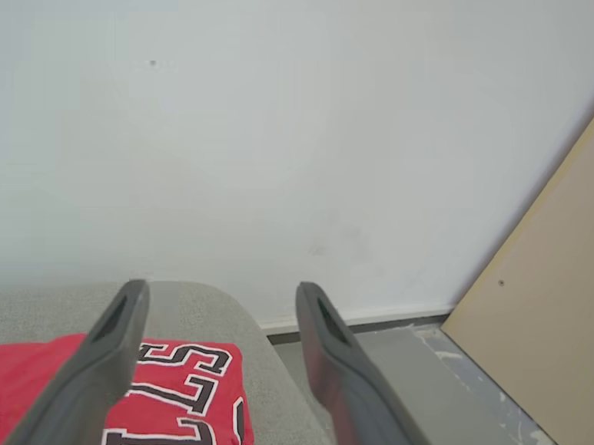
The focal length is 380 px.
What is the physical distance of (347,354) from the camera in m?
0.080

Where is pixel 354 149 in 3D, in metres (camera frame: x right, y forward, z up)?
(0.086, 0.615, 0.112)

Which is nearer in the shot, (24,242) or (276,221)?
(24,242)

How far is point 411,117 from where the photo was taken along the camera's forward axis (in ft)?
2.074

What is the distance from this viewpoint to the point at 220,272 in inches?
24.36

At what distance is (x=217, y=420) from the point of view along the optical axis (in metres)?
0.253

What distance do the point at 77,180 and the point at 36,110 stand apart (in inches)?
3.64

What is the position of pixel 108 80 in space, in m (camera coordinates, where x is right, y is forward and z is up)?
(-0.207, 0.391, 0.158)

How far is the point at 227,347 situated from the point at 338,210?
0.390 meters

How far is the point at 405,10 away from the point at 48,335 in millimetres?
568

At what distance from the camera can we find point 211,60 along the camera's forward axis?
0.437 m

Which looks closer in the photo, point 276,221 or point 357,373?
point 357,373

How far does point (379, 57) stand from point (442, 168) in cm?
26.9

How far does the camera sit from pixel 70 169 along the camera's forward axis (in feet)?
1.363

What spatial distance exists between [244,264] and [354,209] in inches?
8.43

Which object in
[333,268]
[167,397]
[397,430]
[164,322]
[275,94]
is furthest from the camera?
[333,268]

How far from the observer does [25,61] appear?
34.1cm

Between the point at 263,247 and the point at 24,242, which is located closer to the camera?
the point at 24,242

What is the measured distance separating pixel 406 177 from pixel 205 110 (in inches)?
15.22

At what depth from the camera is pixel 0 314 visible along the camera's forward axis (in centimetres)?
30.3

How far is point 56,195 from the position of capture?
42.1cm

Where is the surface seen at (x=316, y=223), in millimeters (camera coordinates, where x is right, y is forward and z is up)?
(32, 664, -3)

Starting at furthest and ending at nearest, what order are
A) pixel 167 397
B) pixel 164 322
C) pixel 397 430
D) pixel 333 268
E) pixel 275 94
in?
pixel 333 268
pixel 275 94
pixel 164 322
pixel 167 397
pixel 397 430
